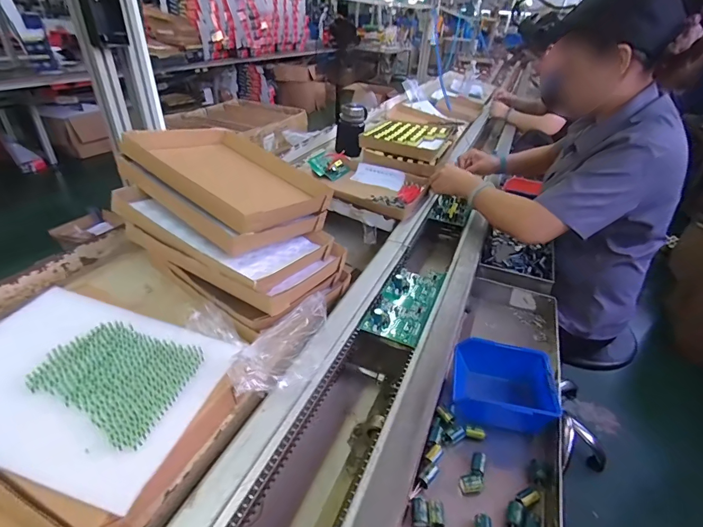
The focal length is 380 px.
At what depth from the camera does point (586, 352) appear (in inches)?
40.23

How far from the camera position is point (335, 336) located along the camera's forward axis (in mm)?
599

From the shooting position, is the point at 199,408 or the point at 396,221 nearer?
the point at 199,408

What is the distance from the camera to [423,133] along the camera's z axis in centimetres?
130.4

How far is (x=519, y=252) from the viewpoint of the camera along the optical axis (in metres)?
0.95

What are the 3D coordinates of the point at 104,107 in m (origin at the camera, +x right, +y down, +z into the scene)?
(-0.591, -0.373, 0.910)

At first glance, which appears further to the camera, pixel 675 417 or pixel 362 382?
pixel 675 417

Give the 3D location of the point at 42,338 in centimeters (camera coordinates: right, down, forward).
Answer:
(-38.9, 9.5, 47.8)

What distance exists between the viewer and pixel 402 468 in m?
0.43

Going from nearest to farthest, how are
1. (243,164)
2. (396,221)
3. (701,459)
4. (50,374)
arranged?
1. (50,374)
2. (243,164)
3. (396,221)
4. (701,459)

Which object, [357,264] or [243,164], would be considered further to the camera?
[357,264]

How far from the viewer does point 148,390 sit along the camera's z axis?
1.471 ft

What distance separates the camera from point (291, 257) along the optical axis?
67.1cm

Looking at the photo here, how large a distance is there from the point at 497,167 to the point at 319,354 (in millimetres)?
871

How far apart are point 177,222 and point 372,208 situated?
0.50 meters

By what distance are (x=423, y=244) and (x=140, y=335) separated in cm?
79.2

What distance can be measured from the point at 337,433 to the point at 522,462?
0.26 meters

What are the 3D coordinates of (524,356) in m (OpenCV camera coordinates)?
(0.264, 0.142, 0.581)

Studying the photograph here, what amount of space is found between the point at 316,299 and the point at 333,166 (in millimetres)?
664

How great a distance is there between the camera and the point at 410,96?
2.27 metres

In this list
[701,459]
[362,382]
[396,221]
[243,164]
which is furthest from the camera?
[701,459]

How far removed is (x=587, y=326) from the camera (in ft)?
3.08

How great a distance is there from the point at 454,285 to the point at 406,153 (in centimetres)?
56.1
